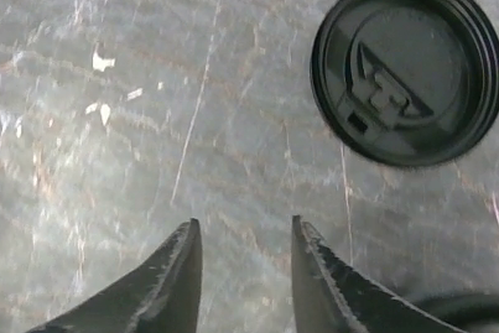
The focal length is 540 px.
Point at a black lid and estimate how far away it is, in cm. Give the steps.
Pixel: (409, 66)
Endpoints: (339, 1), (478, 140)
Size in the image = sqrt((478 - 339)^2 + (140 - 1)^2) = 197 px
Real size: about 9.2 cm
Depth = focal length * real size / size in the image = 540 * 9.2 / 197 = 25.2 cm
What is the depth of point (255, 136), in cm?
26.9
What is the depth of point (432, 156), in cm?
25.1
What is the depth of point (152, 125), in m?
0.265
